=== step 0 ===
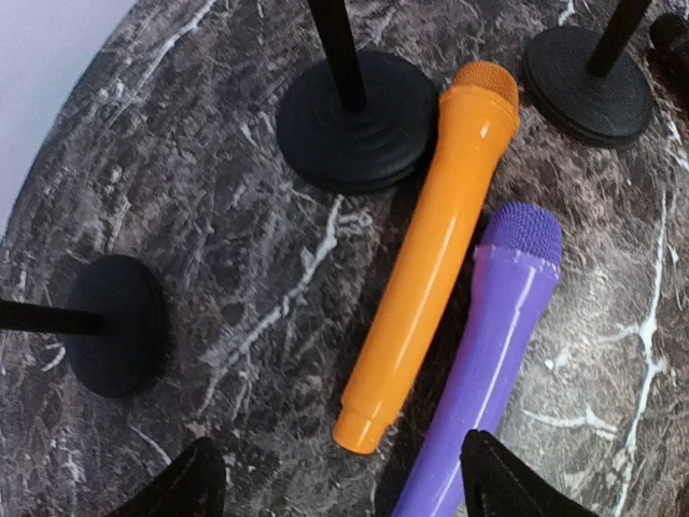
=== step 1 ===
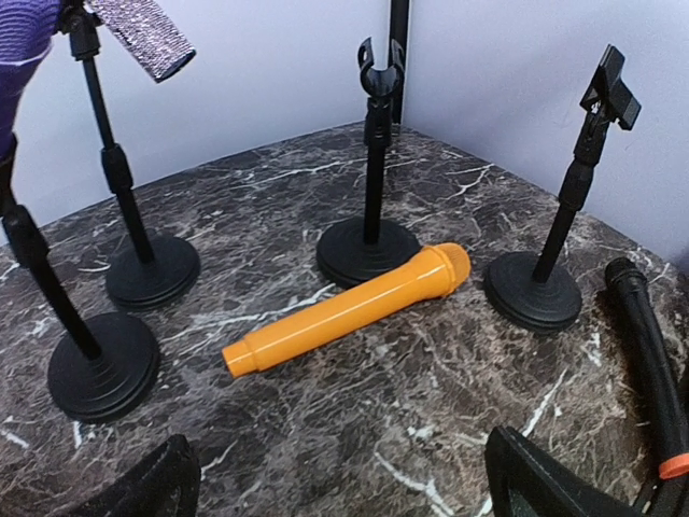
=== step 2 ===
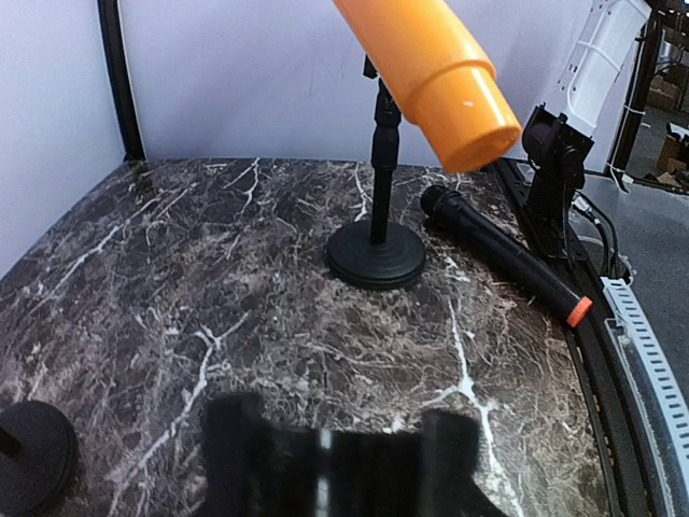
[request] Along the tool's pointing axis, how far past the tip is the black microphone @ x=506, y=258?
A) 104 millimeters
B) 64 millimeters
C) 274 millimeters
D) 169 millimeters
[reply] C)
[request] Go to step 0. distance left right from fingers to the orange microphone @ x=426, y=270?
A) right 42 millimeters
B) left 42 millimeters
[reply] A)
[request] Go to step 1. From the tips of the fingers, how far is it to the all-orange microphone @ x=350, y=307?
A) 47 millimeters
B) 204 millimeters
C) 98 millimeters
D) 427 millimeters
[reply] B)
